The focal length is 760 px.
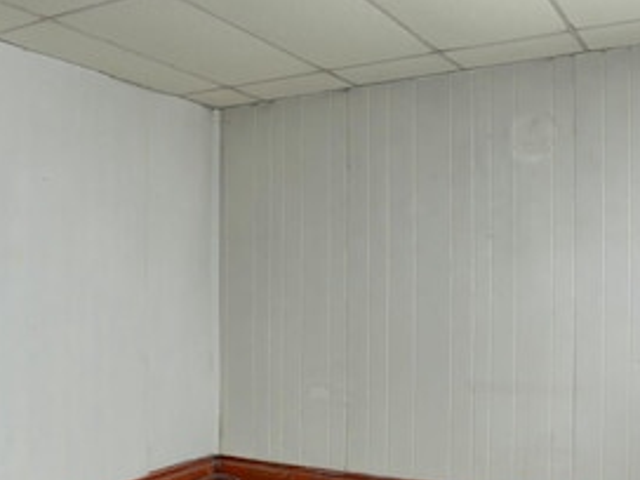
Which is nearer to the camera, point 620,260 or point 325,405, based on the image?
point 620,260

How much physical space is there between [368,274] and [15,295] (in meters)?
1.83

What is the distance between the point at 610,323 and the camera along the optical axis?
3.59 metres

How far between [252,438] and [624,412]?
85.0 inches

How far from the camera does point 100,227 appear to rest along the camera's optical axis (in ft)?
13.1

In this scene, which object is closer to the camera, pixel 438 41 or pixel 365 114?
pixel 438 41

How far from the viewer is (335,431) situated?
430 cm

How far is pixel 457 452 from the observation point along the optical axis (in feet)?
12.9

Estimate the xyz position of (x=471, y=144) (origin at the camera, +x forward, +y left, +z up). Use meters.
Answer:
(3.97, -0.79, 0.49)

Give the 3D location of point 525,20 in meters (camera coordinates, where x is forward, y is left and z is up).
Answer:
(3.23, -0.86, 0.91)

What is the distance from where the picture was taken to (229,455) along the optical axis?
15.3 ft

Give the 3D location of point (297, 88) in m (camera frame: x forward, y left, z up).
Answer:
(4.32, 0.12, 0.84)

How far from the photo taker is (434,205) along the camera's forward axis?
13.3 ft

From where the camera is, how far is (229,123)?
480 cm

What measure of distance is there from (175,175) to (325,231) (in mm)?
944

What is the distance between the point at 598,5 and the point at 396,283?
5.69 feet

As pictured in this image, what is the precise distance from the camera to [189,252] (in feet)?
15.0

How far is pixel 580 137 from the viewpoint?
3703mm

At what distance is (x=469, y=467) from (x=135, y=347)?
190cm

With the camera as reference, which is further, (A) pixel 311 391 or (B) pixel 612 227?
(A) pixel 311 391

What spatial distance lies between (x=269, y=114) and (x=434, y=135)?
42.5 inches
